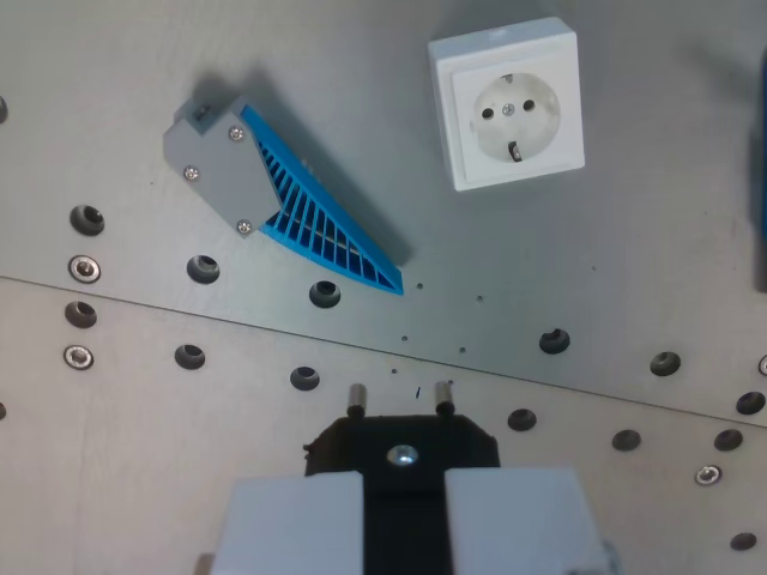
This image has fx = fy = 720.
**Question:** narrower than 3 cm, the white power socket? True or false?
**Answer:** False.

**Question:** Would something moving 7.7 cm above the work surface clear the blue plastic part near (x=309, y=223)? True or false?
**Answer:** True.

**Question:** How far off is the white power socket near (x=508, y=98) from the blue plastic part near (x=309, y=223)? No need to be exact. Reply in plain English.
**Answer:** Roughly 12 cm.

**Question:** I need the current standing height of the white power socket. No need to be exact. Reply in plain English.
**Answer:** I'd say 5 cm.

